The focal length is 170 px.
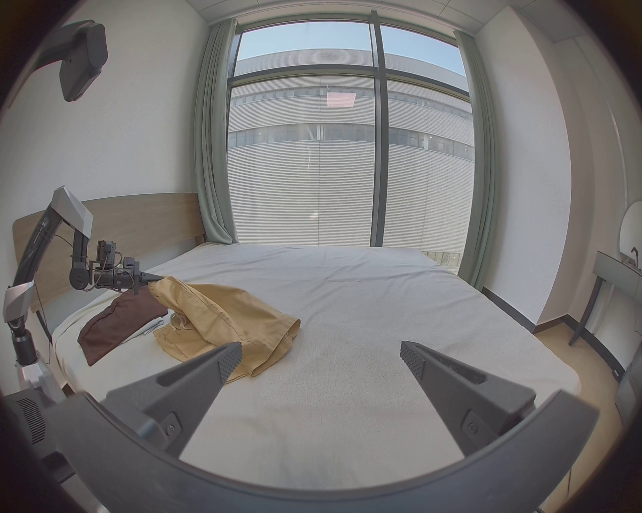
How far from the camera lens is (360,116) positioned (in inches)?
50.00

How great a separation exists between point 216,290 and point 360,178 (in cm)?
141.3

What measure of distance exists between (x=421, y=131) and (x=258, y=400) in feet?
6.435

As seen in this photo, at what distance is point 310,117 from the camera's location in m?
1.288

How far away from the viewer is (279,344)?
1.280 feet

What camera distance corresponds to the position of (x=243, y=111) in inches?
49.46

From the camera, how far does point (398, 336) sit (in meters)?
0.449

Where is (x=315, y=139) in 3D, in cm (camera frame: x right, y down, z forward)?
(-4.8, -103.2, 135.0)

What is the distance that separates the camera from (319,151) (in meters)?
1.381

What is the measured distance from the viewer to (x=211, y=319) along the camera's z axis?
40.3 cm

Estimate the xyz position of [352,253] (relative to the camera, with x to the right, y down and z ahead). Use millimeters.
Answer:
(230, -22, 1248)

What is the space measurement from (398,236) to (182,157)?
205.3 cm

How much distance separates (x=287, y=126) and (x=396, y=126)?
958 millimetres

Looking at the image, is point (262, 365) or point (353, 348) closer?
point (262, 365)

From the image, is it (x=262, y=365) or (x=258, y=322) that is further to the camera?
(x=258, y=322)

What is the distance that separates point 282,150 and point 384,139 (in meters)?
0.877

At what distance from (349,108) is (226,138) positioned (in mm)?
1134

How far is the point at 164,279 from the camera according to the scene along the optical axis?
15.84 inches

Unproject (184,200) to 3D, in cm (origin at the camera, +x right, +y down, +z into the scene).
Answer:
(-114.5, -47.3, 118.1)

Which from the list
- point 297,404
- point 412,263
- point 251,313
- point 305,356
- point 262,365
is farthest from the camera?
point 412,263

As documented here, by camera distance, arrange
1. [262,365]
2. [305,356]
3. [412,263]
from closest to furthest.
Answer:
[262,365], [305,356], [412,263]

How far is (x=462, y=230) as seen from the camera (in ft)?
4.591

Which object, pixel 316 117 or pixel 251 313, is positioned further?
pixel 316 117
